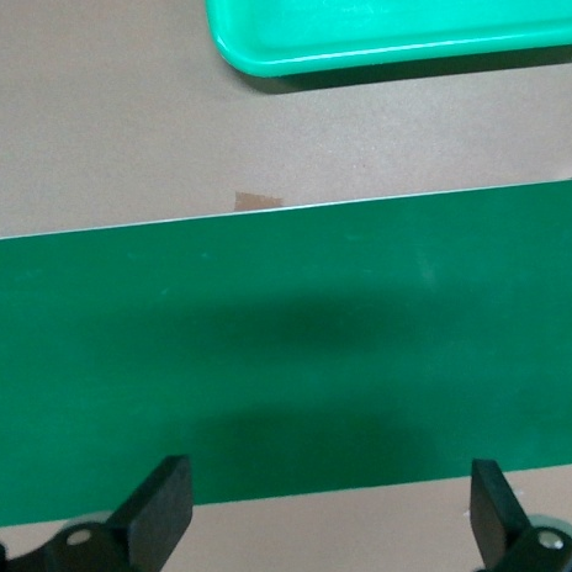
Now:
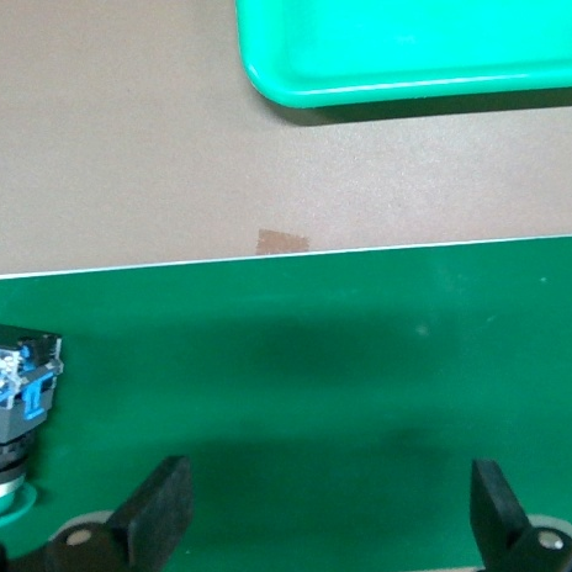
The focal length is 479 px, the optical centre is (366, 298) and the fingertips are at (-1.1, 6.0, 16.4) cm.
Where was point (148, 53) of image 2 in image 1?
[123, 28]
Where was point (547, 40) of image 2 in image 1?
[496, 5]
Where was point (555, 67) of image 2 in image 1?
[501, 31]
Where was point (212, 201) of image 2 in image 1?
[191, 167]
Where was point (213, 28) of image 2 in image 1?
[183, 2]
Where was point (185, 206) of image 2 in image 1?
[166, 172]
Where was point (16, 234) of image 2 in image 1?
[10, 204]
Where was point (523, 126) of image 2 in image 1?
[475, 88]
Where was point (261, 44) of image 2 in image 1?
[229, 17]
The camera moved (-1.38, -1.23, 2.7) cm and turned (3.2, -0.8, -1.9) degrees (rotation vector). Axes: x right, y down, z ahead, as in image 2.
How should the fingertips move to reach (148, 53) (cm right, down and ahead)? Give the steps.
In image 1: (123, 28)
Lens distortion: small
Corrected for the turn = (123, 28) rotated by (-3.2, 0.8, 1.9) degrees = (147, 56)
Shift in y = 56 - 53 = 3 px, too small to triangulate
Estimated depth ≈ 26.1 cm
Right of the camera ≈ -12.1 cm
Down from the camera ≈ -13.5 cm
Offset = (right, down, depth) - fingertips = (-12.1, -13.5, 26.1) - (-1.1, 6.0, 16.4) = (-11.0, -19.5, 9.7) cm
Is that point where the fingertips would close? no
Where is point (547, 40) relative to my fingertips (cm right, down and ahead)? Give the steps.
In image 1: (496, 5)
Lens distortion: small
Corrected for the turn = (496, 5) rotated by (-3.2, 0.8, 1.9) degrees = (508, 44)
Shift in x = 508 - 547 = -39 px
Pixels from centre = 508 - 366 = 142 px
Depth = (focal length * move right - pixels from centre * move ahead) / shift = (479 * (-1.38) - 142 * 2.7) / (-39) = (-661.02 - 383.4) / (-39) = -1044.42 / (-39) = 26.8 cm
Right of the camera ≈ 10.2 cm
Down from the camera ≈ -14.7 cm
Offset = (right, down, depth) - fingertips = (10.2, -14.7, 26.8) - (-1.1, 6.0, 16.4) = (11.3, -20.7, 10.4) cm
Is that point where the fingertips would close? no
